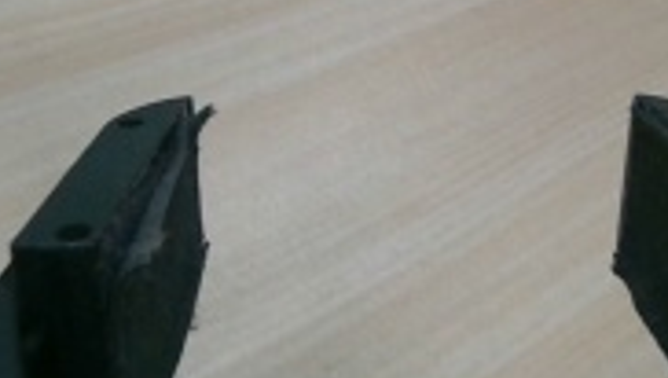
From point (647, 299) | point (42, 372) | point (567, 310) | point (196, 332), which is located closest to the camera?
point (42, 372)

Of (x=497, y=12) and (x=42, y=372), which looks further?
(x=497, y=12)

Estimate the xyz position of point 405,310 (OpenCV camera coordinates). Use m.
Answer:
(0.015, 0.025, 0.171)

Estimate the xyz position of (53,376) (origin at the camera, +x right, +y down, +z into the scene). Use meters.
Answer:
(-0.025, 0.016, 0.073)

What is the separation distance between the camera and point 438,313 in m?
0.173

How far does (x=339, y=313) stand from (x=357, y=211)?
2.4 cm

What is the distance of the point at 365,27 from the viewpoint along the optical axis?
0.681ft

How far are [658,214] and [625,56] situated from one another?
6.03 inches

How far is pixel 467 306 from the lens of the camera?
6.93 inches

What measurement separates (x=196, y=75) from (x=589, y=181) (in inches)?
4.01

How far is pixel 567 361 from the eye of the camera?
0.577 feet

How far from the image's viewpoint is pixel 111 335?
0.235 ft

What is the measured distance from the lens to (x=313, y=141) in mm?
186

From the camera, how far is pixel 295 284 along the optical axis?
0.549 ft

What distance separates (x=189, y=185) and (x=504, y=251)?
0.108 meters

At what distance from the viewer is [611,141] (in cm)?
21.2

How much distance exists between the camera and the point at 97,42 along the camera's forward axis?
7.19 inches

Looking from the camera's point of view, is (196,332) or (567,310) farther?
(567,310)

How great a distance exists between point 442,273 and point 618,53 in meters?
0.099

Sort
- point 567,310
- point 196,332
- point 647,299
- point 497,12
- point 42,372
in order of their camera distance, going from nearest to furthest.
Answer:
point 42,372, point 647,299, point 196,332, point 567,310, point 497,12

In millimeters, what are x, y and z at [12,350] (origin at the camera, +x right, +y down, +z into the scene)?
(-25, 12, 63)

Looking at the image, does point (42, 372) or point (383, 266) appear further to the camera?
point (383, 266)

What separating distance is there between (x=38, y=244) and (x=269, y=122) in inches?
4.63
